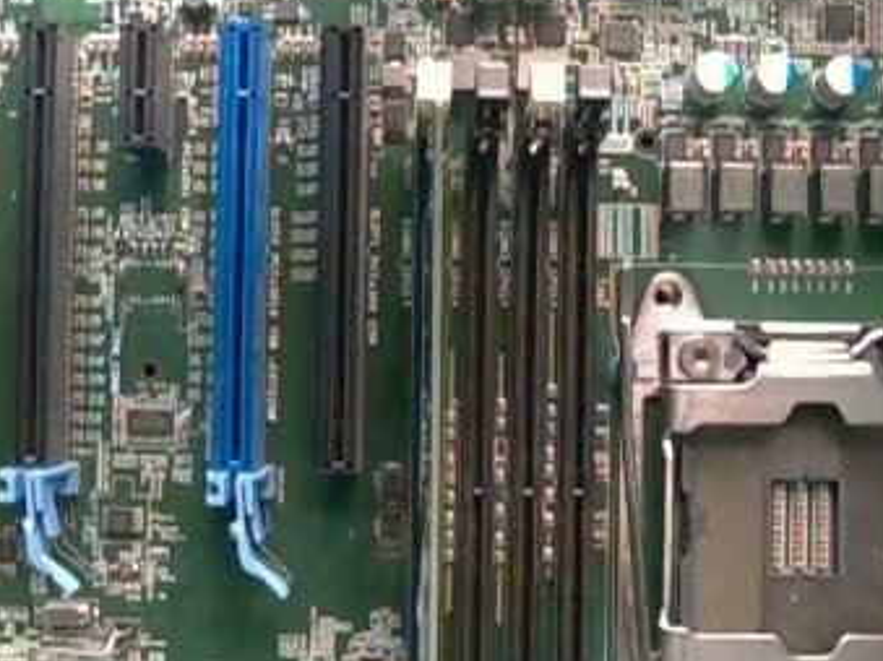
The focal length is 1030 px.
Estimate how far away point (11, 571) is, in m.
0.213
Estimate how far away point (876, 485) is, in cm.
21.0
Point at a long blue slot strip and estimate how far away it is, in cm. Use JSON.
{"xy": [240, 477], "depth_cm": 20.1}
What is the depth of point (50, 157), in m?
0.209
